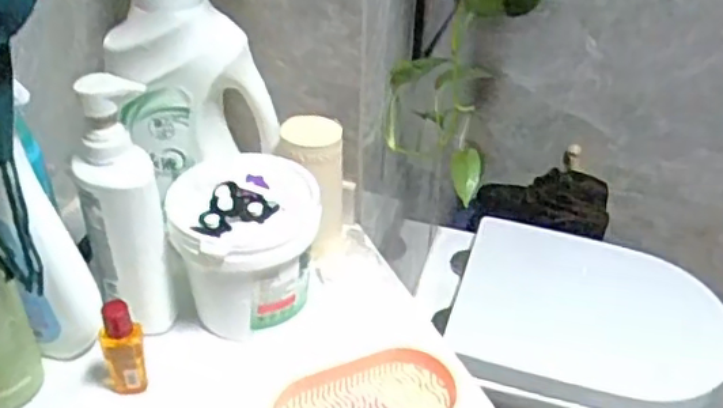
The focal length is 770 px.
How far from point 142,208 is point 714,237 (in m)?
1.349

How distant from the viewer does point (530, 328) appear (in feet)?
4.455

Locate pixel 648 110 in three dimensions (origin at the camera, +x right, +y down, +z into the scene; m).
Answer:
(0.567, -0.184, 1.522)

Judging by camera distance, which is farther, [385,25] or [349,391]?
[385,25]

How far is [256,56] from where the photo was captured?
74.2 centimetres

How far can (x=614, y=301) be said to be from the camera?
4.480ft

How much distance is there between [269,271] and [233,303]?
5.5 cm

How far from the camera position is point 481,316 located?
4.431 feet

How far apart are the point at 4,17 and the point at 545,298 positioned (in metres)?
1.097

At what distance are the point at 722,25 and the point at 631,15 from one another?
158 mm

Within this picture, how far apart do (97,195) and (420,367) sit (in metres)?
0.293

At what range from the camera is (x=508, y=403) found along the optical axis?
1194 millimetres

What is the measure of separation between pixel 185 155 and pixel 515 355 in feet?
2.741

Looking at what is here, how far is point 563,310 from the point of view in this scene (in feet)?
4.486

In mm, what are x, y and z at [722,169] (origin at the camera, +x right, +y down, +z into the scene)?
(705, -68, 1506)

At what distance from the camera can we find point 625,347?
1355 mm

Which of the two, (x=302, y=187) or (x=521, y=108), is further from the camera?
(x=521, y=108)

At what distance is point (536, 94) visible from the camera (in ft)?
5.084

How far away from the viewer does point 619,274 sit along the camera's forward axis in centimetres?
135.6

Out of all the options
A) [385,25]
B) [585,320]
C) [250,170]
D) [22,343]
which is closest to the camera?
[22,343]

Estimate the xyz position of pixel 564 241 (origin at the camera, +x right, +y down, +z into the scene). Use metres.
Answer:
(0.360, 0.066, 1.367)

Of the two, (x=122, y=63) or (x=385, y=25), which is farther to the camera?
(x=385, y=25)

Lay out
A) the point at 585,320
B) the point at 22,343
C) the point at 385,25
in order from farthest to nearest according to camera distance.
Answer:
the point at 585,320 → the point at 385,25 → the point at 22,343
